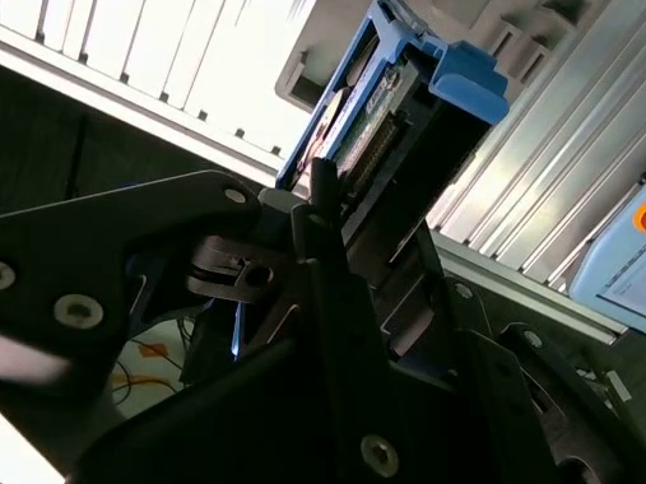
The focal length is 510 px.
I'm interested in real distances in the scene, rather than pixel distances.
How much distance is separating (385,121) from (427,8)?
353 mm

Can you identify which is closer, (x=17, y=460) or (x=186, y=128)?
(x=17, y=460)

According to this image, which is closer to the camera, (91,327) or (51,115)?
(91,327)

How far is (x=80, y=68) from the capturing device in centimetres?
47.6

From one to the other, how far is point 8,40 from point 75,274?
1.633 feet

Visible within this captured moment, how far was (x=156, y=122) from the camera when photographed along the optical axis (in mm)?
502

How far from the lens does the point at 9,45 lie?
46.8 cm

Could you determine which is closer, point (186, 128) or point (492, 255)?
point (186, 128)

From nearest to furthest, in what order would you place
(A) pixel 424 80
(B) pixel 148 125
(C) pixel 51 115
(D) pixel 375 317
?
(D) pixel 375 317 → (A) pixel 424 80 → (B) pixel 148 125 → (C) pixel 51 115

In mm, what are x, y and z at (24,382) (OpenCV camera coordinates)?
(-41, 19, 68)

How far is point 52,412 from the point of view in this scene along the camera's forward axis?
6.9cm

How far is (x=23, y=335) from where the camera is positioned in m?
0.07

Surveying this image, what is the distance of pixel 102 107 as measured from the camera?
1.620 feet

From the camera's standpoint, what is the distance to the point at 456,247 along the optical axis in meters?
0.58

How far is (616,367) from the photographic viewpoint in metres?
1.82

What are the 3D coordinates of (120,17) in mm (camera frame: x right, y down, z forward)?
(-182, -203, 455)

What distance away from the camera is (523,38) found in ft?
1.47

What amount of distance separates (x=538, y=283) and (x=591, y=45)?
0.27 m

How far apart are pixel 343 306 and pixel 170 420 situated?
3.8cm

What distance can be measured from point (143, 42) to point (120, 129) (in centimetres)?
95.0

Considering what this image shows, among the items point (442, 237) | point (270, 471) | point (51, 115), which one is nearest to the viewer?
point (270, 471)

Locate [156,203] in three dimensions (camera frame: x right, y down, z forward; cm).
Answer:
(-3.3, -0.8, 9.9)

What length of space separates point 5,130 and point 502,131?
1333 mm
